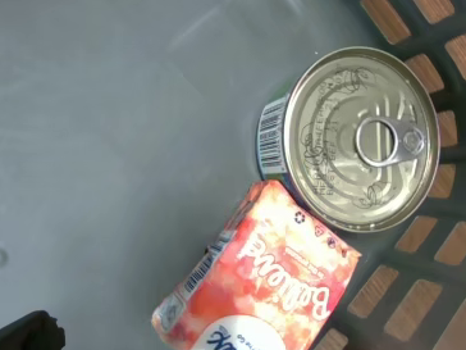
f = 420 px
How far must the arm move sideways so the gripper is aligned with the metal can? Right: 0.034m
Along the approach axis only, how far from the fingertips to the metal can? Approximately 0.088m
